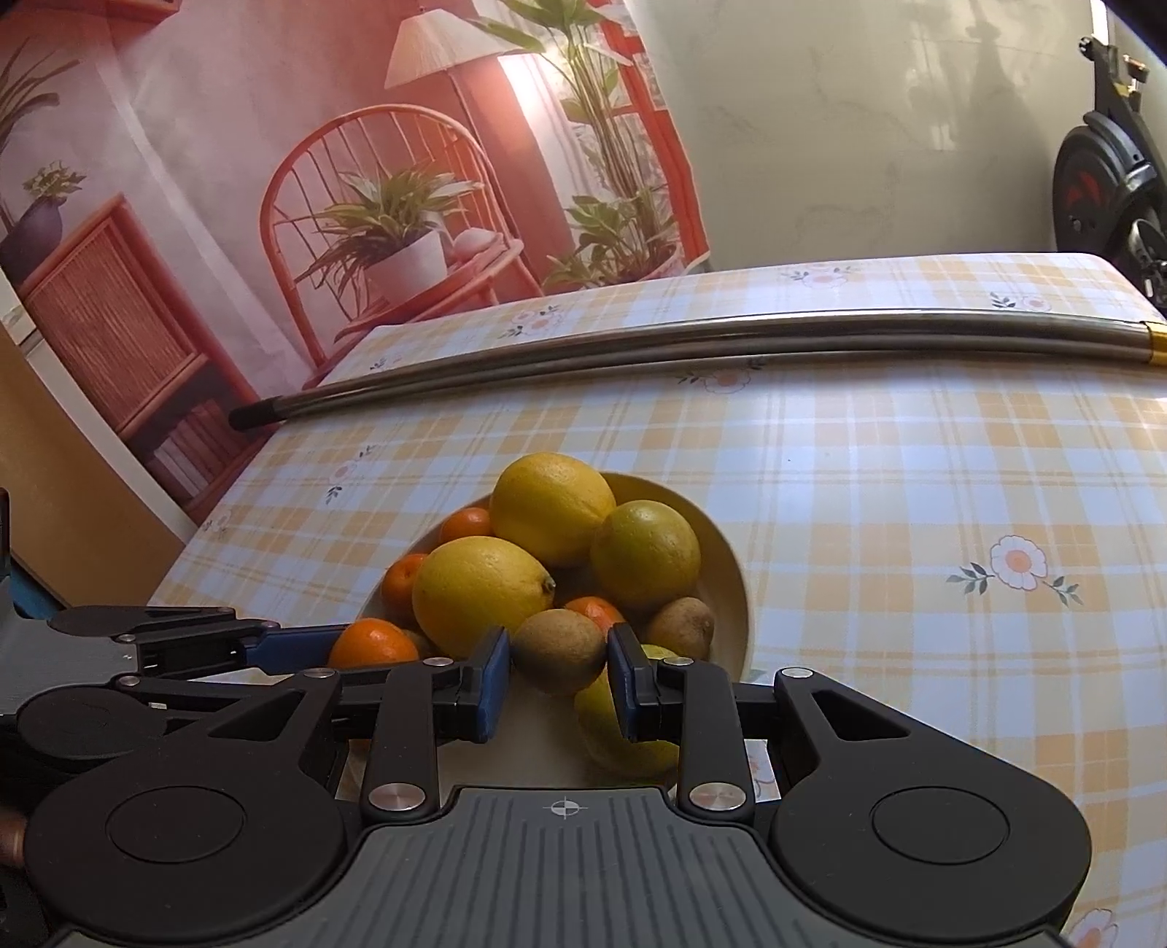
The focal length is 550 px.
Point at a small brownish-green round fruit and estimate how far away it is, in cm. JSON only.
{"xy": [556, 650], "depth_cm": 13.3}
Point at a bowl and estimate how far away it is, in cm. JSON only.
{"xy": [537, 748], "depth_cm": 21.1}
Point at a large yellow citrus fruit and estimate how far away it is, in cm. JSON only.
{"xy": [475, 584], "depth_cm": 22.1}
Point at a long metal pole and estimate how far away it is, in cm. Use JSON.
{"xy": [857, 330], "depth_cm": 29.6}
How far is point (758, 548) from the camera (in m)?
0.245
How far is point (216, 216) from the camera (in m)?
0.577
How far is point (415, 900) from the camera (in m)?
0.041
